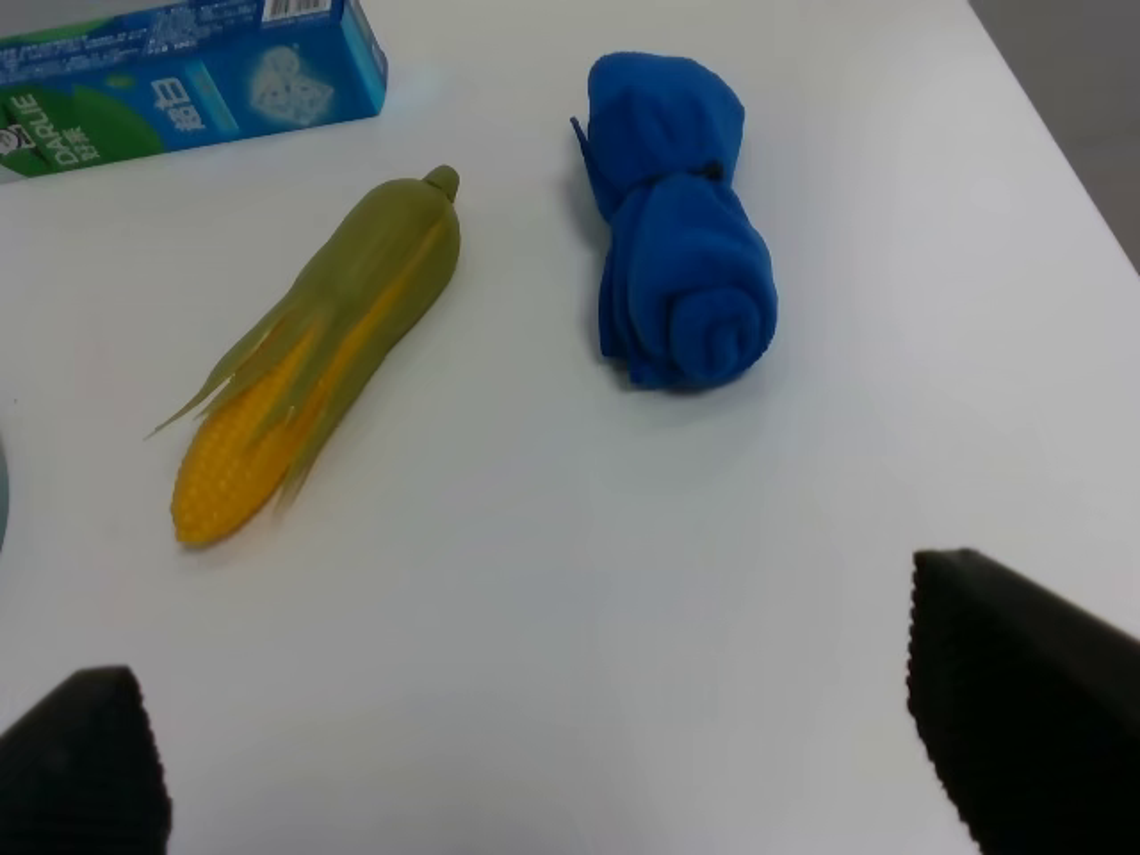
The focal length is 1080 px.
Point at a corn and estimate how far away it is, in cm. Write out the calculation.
Pixel: (298, 369)
Opposite edges: (173, 521), (452, 209)
Span in pixels = sqrt((452 - 173)^2 + (521 - 209)^2) = 419 px
Actual span ≈ 16.8 cm
Depth = focal length * actual span / span in pixels = 1080 * 16.8 / 419 = 43.3 cm
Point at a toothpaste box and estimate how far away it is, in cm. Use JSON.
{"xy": [191, 72], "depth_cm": 49.8}
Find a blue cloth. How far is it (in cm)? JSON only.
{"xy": [686, 307], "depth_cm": 38.9}
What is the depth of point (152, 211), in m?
0.529
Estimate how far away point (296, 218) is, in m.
0.514
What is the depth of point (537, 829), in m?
0.330
